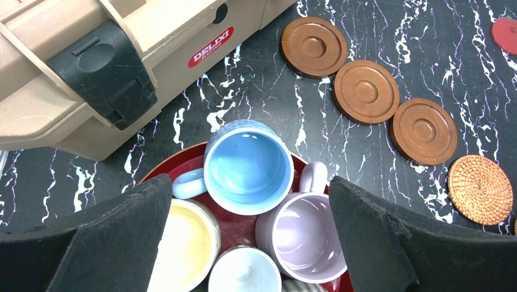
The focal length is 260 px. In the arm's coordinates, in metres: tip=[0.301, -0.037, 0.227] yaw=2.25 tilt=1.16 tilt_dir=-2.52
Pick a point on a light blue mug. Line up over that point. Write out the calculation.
Light blue mug: pixel (247, 167)
Spot straight below the gripper: (233, 199)
Error right in the picture: about 0.019 m
Error up in the picture: about 0.044 m
Picture right, in the arm's axes = (cos(yaw), sin(yaw)) = (cos(2.25), sin(2.25)) = (-0.628, 0.778)
Picture up, in the arm's axes = (-sin(yaw), cos(yaw)) = (-0.778, -0.628)
Move = error right * picture right + error up * picture up = 0.019 * (-0.628, 0.778) + 0.044 * (-0.778, -0.628) = (-0.046, -0.013) m
Target = tip + move = (0.301, -0.037) + (-0.046, -0.013) = (0.255, -0.050) m
Length of the move = sqrt((-0.046)^2 + (-0.013)^2) = 0.048 m
Lined up before the move (within 0.02 m)? 0.048 >= 0.02, so no
